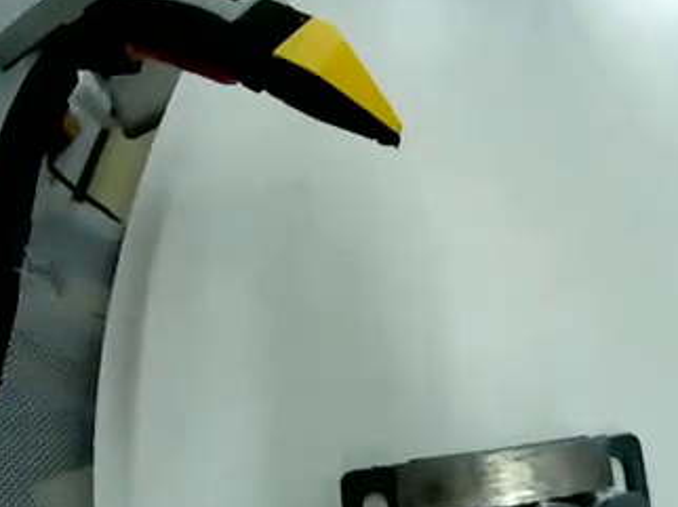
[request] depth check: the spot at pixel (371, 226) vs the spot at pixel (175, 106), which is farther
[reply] That's the spot at pixel (175, 106).
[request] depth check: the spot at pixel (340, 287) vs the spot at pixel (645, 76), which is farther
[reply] That's the spot at pixel (645, 76).
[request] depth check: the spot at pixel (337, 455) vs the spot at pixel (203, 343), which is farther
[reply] That's the spot at pixel (203, 343).
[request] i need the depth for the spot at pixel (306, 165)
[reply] It's about 29.2 cm away.
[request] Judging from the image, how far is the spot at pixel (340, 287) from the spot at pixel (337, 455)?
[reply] My estimate is 8.7 cm.
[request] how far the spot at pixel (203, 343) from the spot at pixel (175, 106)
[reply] It comes to 24.6 cm.
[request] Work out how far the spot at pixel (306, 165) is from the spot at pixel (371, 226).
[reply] Best guess: 7.1 cm.
